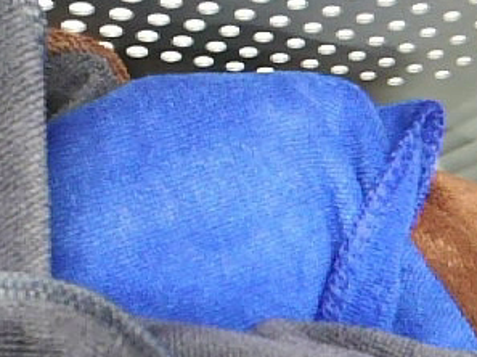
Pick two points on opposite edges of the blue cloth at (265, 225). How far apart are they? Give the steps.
Actual size ≈ 6.4 cm
Endpoints: (257, 322), (279, 72)
Size in pixels = sqrt((279 - 257)^2 + (322 - 72)^2) = 251 px
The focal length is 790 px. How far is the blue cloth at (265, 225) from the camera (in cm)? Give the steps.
Depth = focal length * actual size / size in pixels = 790 * 6.4 / 251 = 20.1 cm
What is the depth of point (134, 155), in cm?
18.5
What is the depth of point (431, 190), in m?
0.247
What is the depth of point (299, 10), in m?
0.206
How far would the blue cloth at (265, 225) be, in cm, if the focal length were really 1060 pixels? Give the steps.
Depth = focal length * actual size / size in pixels = 1060 * 6.4 / 251 = 27.0 cm
